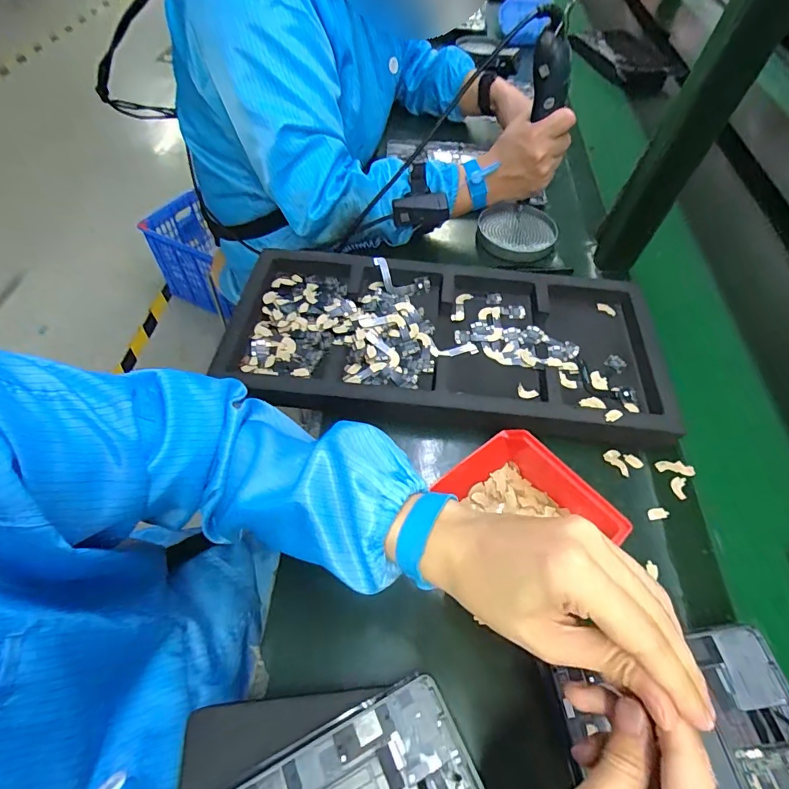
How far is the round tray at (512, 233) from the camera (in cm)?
67.3
